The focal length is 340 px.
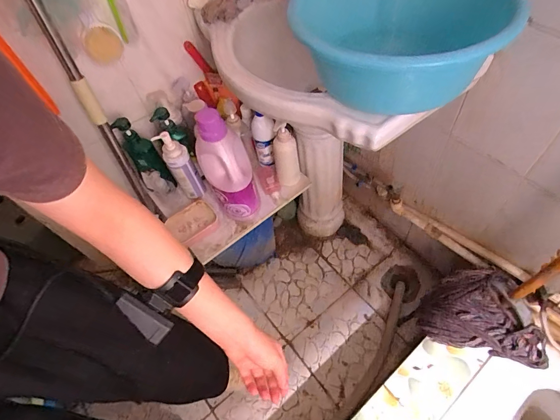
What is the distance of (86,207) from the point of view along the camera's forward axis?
32.6 centimetres

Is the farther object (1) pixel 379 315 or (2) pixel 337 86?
(1) pixel 379 315

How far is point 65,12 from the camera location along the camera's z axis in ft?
2.160

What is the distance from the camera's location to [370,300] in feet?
3.845

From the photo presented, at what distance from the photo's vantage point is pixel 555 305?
797mm

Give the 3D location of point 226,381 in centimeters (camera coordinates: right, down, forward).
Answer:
(-15.8, 52.4, 104.8)

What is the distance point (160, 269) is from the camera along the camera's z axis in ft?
1.290

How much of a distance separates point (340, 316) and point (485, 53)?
930 millimetres

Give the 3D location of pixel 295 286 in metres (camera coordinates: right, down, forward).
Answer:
(0.059, 0.279, 1.232)

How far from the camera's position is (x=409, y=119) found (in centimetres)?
54.6

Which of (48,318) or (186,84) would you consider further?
(186,84)

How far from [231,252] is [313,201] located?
391 millimetres

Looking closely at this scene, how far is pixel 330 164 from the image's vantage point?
0.936 m

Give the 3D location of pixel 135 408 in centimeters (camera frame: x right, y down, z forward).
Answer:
(-42.9, 59.2, 104.5)

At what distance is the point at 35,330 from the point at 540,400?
1169mm

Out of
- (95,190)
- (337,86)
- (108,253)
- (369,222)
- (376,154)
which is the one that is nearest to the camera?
(95,190)

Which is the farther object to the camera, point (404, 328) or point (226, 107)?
point (404, 328)

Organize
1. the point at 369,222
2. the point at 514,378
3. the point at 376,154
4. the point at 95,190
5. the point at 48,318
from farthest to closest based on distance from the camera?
the point at 369,222 → the point at 376,154 → the point at 514,378 → the point at 48,318 → the point at 95,190

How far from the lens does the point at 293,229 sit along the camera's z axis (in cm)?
131.4

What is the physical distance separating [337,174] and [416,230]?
42.6 centimetres

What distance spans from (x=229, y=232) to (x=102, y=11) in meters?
0.560

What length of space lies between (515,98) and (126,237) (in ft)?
2.341

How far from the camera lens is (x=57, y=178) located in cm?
28.7
